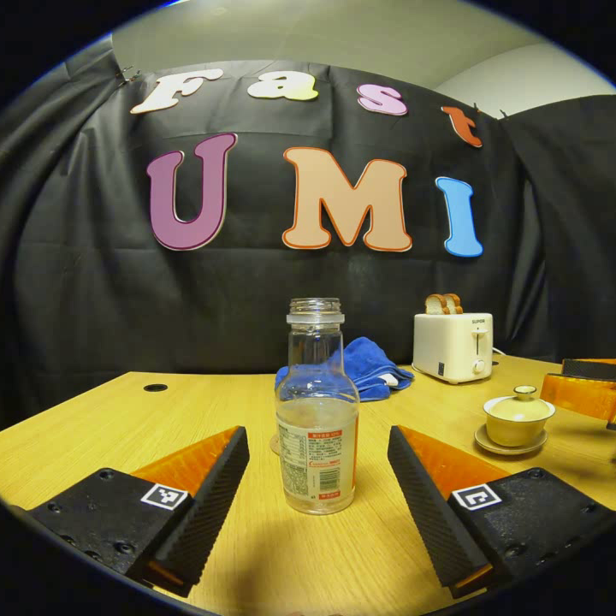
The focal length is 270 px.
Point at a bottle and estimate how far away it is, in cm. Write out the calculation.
Position in the image: (317, 400)
Opposite edges: (275, 405), (358, 405)
Size in the image = 358 - 275 = 83 px
True size ≈ 5.2 cm
Depth = focal length * true size / size in the image = 270 * 5.2 / 83 = 16.9 cm
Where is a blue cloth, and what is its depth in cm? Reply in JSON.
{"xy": [367, 362], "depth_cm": 52.1}
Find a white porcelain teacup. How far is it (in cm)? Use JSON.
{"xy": [519, 413], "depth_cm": 20.7}
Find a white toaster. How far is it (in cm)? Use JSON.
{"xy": [454, 343], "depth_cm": 49.8}
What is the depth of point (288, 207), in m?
0.591
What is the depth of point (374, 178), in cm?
61.8
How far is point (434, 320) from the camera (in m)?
0.571
